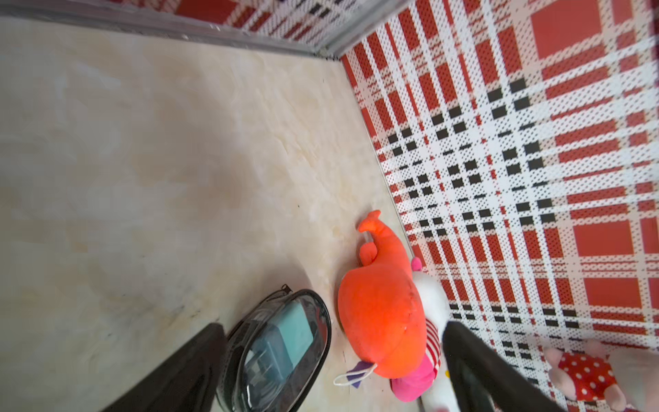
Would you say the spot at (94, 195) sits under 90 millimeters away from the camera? Nope
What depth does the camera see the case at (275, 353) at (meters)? Roughly 0.182 meters
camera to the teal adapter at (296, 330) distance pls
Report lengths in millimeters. Roughly 203 millimeters
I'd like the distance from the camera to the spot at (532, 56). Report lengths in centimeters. Roughly 37.9 centimeters
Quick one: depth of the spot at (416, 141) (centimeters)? Roughly 52.4 centimeters
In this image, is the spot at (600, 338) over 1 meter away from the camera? Nope
